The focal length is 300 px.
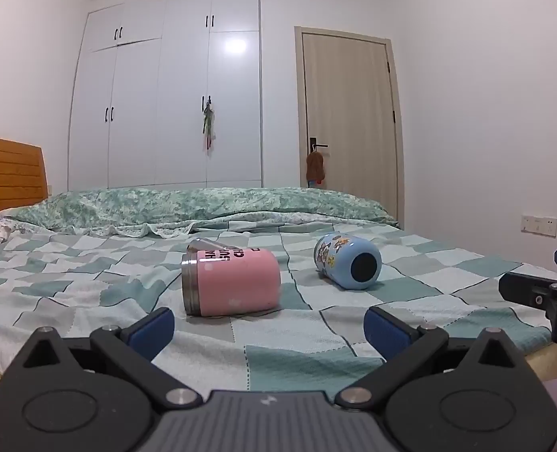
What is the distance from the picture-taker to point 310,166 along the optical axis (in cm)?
232.8

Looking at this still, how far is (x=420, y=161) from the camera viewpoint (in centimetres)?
222.1

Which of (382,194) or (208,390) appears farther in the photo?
(382,194)

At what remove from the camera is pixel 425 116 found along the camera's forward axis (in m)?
2.072

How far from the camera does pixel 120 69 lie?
2.085 meters

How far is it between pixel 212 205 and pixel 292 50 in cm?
183.6

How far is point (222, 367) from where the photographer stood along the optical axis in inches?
8.63

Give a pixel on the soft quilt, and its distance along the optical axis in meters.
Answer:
(291, 353), 0.220 meters

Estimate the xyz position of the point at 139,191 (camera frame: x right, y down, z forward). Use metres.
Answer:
(-0.662, -0.171, 1.310)

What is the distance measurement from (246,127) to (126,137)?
1.002 meters

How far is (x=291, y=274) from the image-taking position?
0.516 meters

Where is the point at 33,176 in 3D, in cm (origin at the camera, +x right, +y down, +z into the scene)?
(-171.1, -36.8, 155.2)

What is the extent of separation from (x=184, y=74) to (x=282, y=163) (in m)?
1.120

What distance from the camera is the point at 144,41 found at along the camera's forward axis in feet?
6.821

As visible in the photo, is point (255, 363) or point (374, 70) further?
point (374, 70)

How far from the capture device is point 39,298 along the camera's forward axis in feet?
1.042

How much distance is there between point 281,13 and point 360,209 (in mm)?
2114

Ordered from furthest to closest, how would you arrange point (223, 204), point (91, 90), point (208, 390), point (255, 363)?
point (91, 90), point (223, 204), point (255, 363), point (208, 390)
